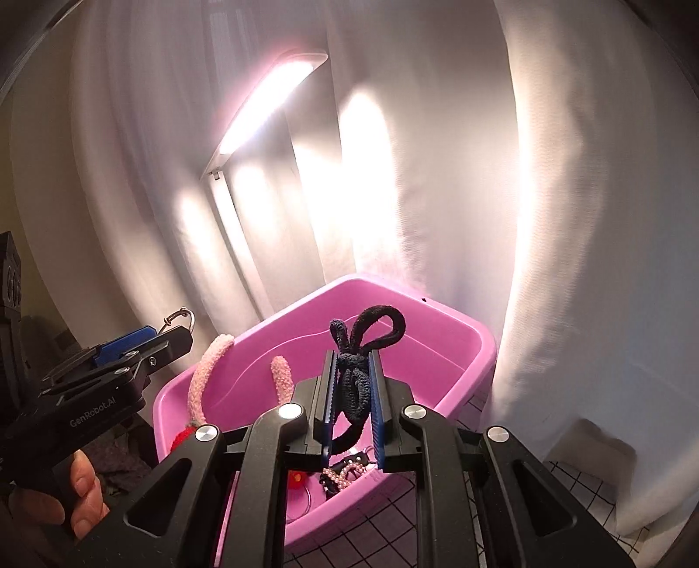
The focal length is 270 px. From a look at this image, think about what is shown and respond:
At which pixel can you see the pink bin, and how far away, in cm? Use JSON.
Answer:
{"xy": [459, 319], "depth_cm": 27.9}

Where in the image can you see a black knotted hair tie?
(354, 380)

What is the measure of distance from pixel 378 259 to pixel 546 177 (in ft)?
0.821

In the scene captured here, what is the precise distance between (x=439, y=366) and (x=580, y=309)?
0.228 m

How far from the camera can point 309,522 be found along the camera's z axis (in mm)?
137

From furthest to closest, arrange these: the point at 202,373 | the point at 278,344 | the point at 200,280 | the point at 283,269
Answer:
the point at 283,269 → the point at 200,280 → the point at 278,344 → the point at 202,373

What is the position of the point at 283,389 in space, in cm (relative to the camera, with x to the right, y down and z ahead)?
(-9.4, 12.9, 35.1)

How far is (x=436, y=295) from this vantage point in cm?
33.1

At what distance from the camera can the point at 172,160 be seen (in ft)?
1.093

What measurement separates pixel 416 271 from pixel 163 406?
0.356 meters

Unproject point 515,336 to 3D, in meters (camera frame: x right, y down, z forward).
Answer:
(0.138, 0.033, 0.194)

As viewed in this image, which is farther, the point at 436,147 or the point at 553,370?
the point at 436,147

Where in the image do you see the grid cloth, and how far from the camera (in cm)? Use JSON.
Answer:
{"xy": [393, 526], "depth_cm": 24.9}

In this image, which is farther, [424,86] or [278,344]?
[278,344]

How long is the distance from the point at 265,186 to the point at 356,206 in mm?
211

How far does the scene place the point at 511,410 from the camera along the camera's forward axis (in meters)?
0.210

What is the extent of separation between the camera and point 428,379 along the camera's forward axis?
361 millimetres

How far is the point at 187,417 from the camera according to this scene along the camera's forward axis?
0.287 metres

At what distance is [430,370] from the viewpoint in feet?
1.145

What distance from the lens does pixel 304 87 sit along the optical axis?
0.956 ft
